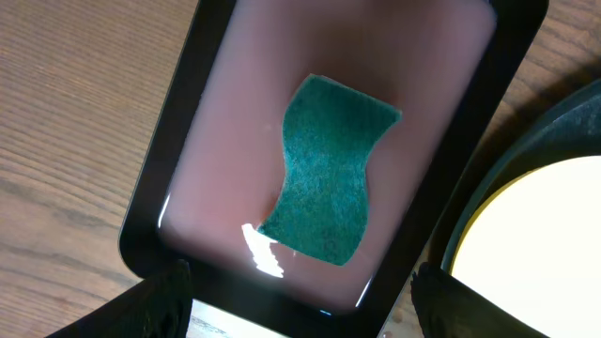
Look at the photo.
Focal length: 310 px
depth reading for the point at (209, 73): 21.8 cm
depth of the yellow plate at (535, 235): 22.8 cm
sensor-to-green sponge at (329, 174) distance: 20.1 cm
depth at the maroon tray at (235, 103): 22.2 cm
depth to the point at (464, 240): 22.0 cm
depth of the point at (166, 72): 22.1 cm
